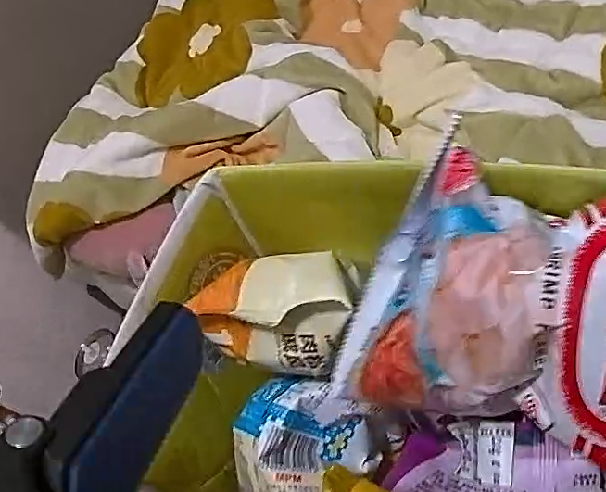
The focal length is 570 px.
Verify: the spot at 442,84 has smaller depth from the camera than the spot at 579,149. Return a boolean. -> False
Verify: the spot at 563,263 has smaller depth from the camera than the spot at 141,350. Return a boolean. -> False
Verify: the spot at 146,214 has smaller depth from the camera than the spot at 539,88. Return a boolean. -> False
Tell me how far into the scene the spot at 209,127 sits, measured from the camera. Tell me briefly. -> The spot at 209,127 lies at roughly 754 mm from the camera.
